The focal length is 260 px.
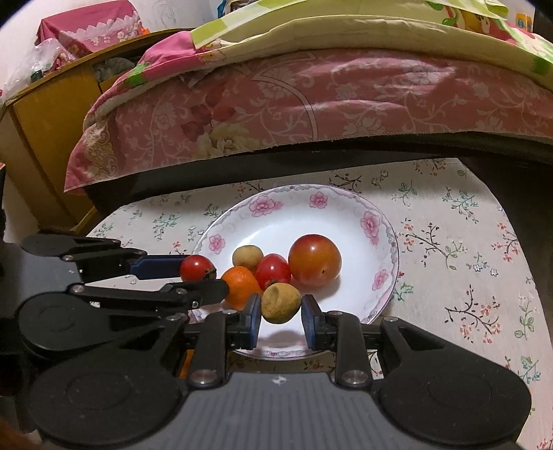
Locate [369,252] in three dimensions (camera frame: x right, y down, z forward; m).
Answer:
(0.079, 0.010, 0.214)

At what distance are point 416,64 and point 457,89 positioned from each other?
53 millimetres

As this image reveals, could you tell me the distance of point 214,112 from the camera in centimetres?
28.5

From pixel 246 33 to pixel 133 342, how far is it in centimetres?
31.5

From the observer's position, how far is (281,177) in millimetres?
323

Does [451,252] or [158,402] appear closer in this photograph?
[158,402]

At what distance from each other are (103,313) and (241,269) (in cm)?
11.8

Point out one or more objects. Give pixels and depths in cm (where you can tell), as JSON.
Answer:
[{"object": "orange fruit", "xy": [240, 285], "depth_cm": 19.3}, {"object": "large red-orange tomato", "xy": [314, 260], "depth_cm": 19.2}, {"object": "tan longan", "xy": [247, 255], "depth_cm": 22.3}, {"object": "red cherry tomato", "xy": [196, 267], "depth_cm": 18.3}, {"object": "small red tomato", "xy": [272, 270], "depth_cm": 20.1}, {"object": "wooden cabinet", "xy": [41, 131]}]

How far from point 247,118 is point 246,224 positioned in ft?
0.419

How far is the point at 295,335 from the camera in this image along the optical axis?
7.23 inches

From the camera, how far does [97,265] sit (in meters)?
0.143

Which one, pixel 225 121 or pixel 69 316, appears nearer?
pixel 69 316

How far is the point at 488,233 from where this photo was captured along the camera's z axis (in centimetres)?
20.4

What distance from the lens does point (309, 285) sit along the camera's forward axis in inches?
7.89

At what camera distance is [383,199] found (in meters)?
0.274

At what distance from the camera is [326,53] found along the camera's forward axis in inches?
9.13

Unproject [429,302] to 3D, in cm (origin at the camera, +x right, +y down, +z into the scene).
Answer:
(12.4, 5.1, 18.2)
